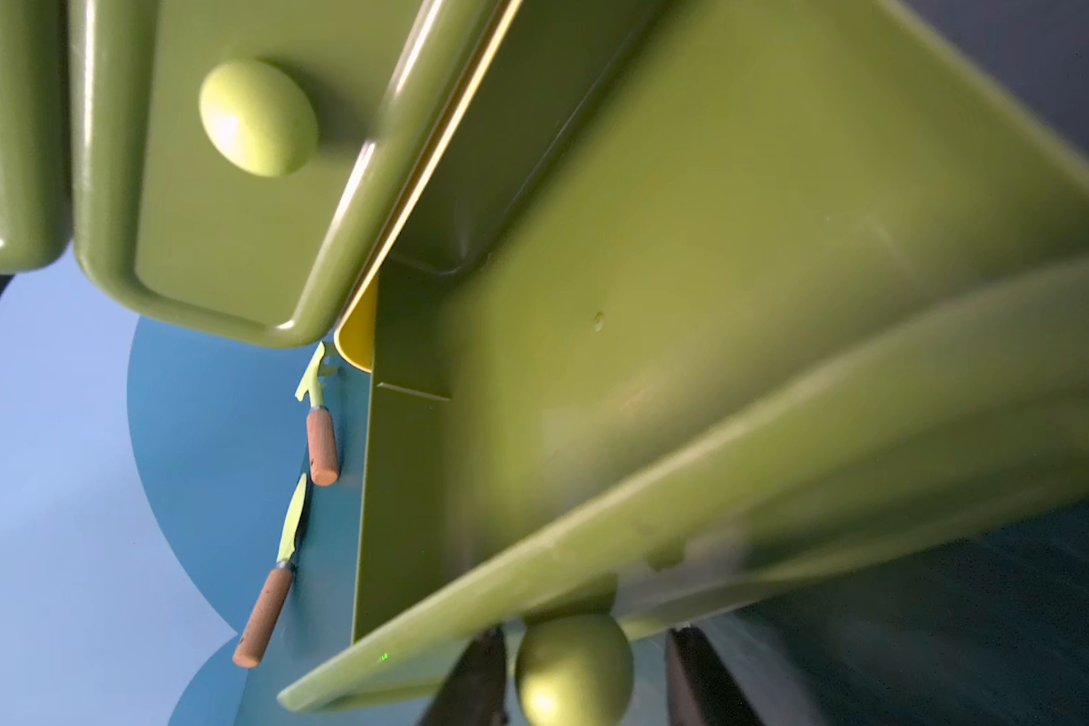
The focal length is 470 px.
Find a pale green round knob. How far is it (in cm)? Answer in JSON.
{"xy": [260, 120], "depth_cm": 10.5}
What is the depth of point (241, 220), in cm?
14.5
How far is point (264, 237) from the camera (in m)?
0.150
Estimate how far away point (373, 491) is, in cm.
17.3
